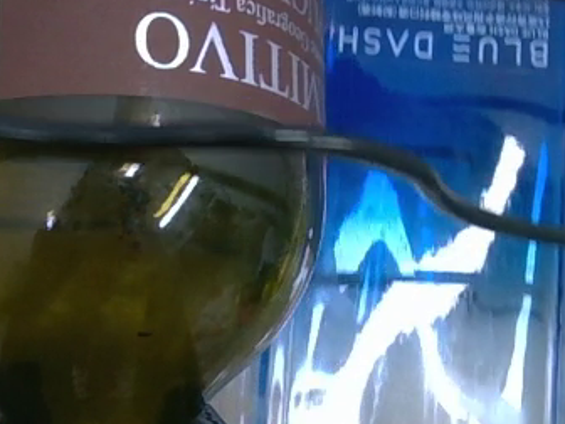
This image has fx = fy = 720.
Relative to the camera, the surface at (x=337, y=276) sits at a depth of 0.144 metres.
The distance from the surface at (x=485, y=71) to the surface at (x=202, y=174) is 0.080 metres.
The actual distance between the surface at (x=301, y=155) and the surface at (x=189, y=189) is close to 0.022 metres.
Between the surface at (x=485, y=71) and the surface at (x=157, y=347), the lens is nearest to the surface at (x=157, y=347).
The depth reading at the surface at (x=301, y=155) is 0.110 metres.
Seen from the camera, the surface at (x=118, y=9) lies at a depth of 0.091 metres.
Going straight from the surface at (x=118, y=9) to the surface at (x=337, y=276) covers 0.072 metres.
